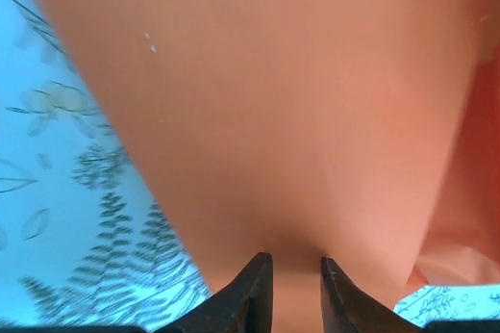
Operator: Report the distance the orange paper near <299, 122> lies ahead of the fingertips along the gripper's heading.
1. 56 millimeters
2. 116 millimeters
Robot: 1
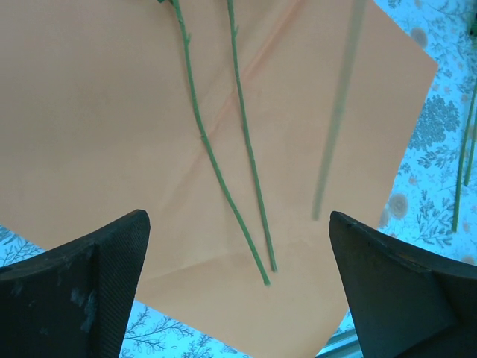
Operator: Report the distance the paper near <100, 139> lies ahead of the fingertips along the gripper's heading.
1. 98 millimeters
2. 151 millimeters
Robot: 2
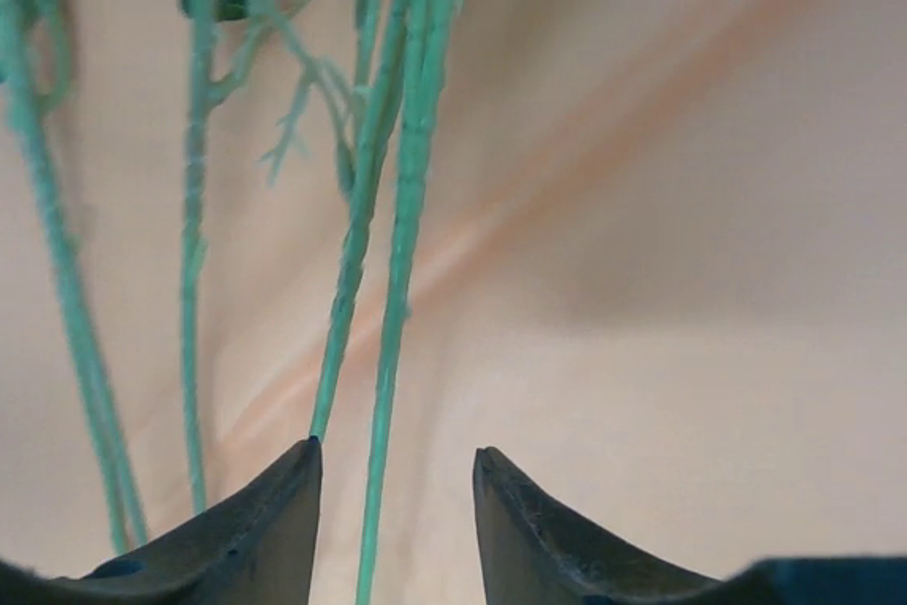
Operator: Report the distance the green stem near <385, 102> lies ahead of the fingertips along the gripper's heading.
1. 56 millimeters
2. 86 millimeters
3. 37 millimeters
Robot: 2
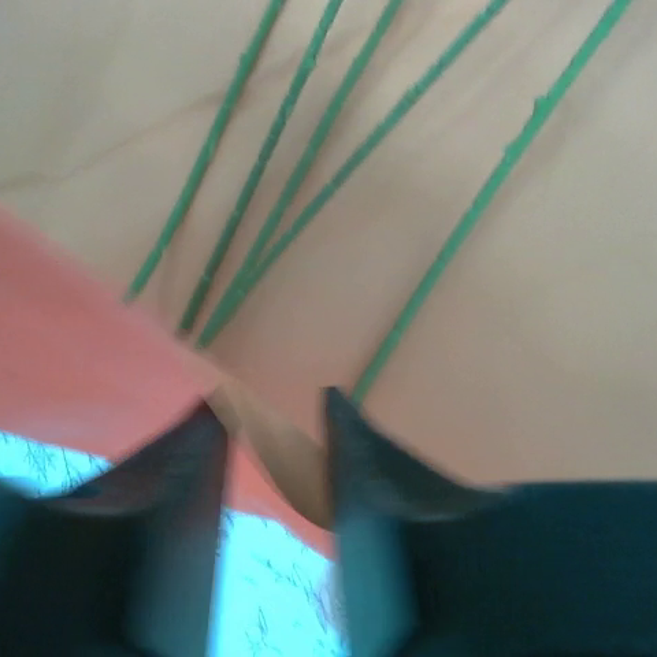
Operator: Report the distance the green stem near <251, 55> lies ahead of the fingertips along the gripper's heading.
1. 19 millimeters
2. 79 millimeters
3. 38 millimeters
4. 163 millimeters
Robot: 4
